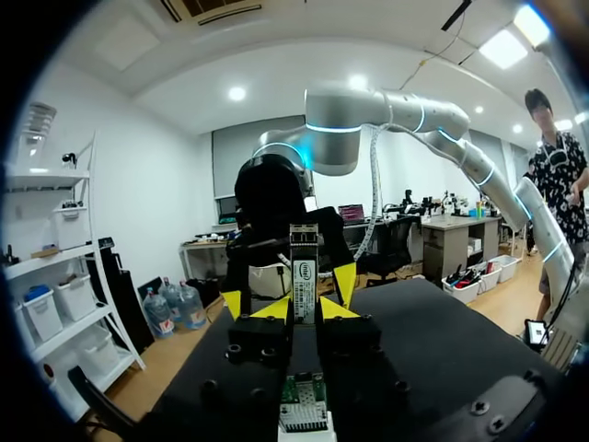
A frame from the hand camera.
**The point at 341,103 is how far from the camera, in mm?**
It's about 247 mm away.

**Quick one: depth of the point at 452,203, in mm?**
Close to 2268 mm.

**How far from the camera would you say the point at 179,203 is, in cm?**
236.2 cm from the camera.

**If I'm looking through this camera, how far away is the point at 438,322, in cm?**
32.4 cm, roughly.

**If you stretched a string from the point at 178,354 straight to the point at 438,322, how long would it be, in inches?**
approx 69.1 in

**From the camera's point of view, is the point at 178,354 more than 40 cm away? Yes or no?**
yes

